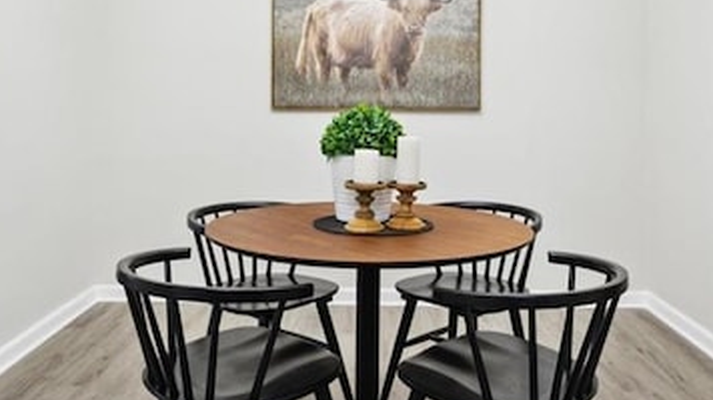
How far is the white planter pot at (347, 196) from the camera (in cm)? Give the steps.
Opposite edges: (327, 167), (395, 167)
Real size ~ 22.5 cm
Size in pixels = 395 - 327 = 68 px
Focal length ~ 680 px
Distance = focal length * real size / size in pixels = 680 * 22.5 / 68 = 225.0 cm
